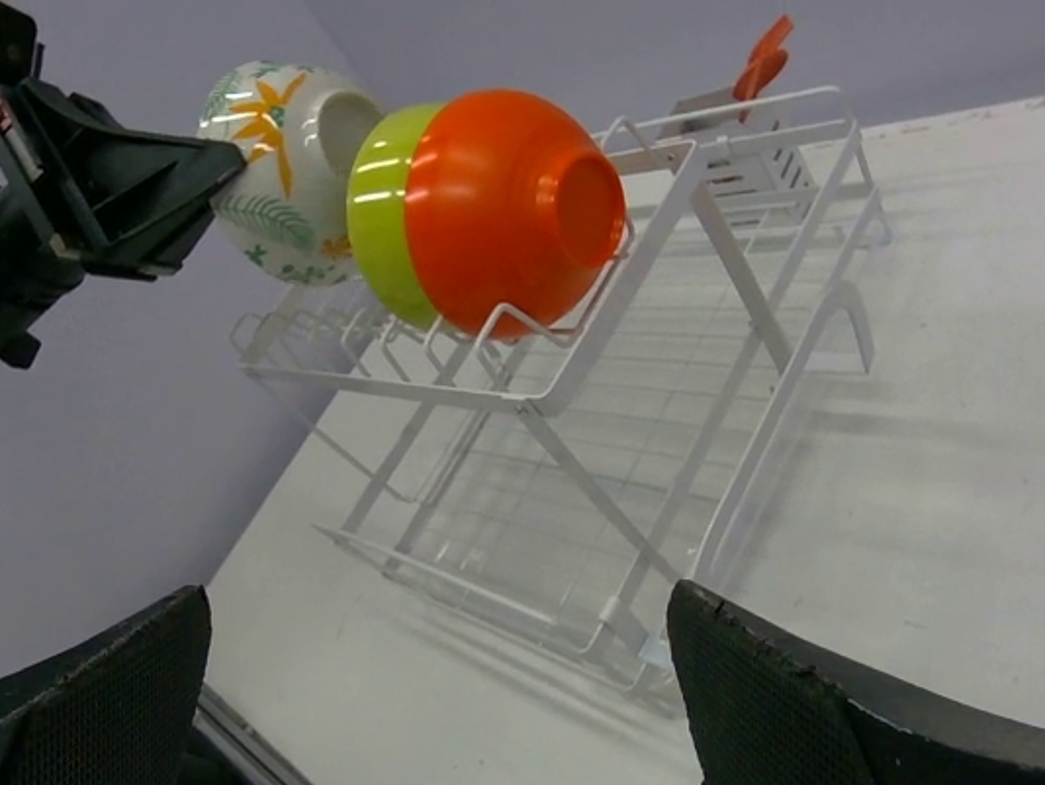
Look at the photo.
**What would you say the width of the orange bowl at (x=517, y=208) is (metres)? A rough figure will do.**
0.10 metres

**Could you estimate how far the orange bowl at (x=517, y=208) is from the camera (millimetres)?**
311 millimetres

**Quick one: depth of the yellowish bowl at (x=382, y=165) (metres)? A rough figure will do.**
0.34 metres

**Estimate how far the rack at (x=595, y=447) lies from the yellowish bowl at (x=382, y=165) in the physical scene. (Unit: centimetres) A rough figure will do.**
35 centimetres

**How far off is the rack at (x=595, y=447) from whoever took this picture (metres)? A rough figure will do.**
0.64 metres

